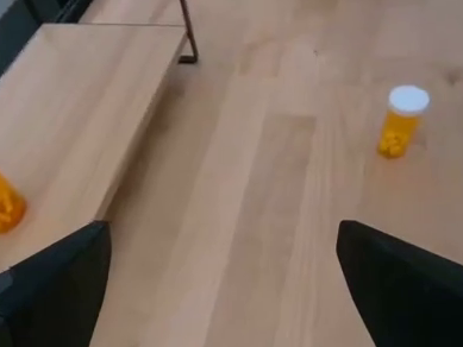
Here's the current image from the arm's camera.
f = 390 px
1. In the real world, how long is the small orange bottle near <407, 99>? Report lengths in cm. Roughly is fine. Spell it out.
Six centimetres.
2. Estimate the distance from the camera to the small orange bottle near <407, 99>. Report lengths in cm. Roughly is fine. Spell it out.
Twenty-eight centimetres.
